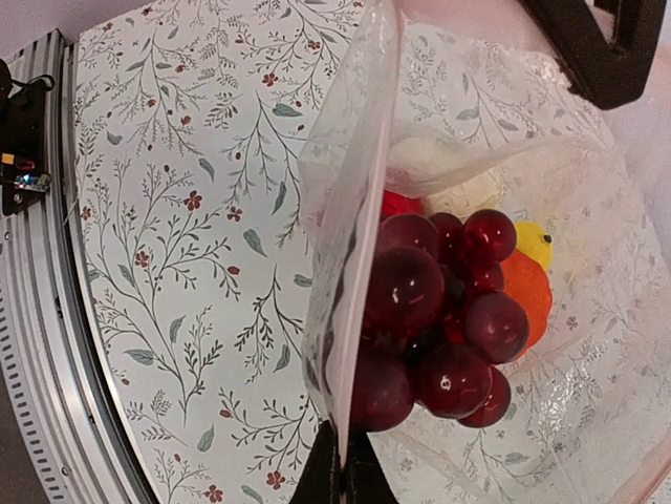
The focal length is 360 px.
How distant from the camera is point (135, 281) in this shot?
0.308 metres

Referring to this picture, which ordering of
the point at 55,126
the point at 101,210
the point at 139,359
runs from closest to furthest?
the point at 139,359, the point at 101,210, the point at 55,126

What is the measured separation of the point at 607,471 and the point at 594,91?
48.0 centimetres

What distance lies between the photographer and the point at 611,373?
32.7cm

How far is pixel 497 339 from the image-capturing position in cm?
9.2

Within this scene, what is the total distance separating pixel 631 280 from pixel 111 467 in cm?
64.4

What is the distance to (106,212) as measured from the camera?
1.051 feet

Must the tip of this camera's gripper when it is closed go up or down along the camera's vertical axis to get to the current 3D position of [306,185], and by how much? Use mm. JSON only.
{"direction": "up", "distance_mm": 115}

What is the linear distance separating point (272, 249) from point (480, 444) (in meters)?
0.283

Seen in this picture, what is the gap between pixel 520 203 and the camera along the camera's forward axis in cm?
36.2

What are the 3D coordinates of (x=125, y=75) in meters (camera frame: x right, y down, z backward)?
(-0.267, -0.220, -0.360)

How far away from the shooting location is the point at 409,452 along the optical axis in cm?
29.5

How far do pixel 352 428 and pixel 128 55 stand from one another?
1.636 feet

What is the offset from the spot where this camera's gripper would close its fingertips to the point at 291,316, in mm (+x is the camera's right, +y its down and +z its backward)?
(-42, 8, -222)

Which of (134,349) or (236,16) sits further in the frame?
(236,16)

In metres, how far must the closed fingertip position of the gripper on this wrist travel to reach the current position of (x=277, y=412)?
0.228

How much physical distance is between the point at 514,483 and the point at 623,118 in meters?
0.510

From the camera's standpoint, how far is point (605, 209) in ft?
1.229

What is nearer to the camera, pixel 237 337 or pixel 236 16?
pixel 237 337

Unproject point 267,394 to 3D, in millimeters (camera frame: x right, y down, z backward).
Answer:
(-62, 129, -298)

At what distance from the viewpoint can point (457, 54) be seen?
40.5 centimetres

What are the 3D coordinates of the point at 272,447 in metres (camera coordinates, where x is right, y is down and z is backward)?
(-0.059, 0.179, -0.287)

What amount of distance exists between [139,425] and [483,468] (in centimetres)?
34.2

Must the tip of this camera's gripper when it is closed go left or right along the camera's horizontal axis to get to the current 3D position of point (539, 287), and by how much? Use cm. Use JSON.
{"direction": "right", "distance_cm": 12.5}

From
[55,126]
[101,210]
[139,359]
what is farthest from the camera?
[55,126]

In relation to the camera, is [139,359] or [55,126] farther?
[55,126]

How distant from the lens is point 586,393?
32.0cm
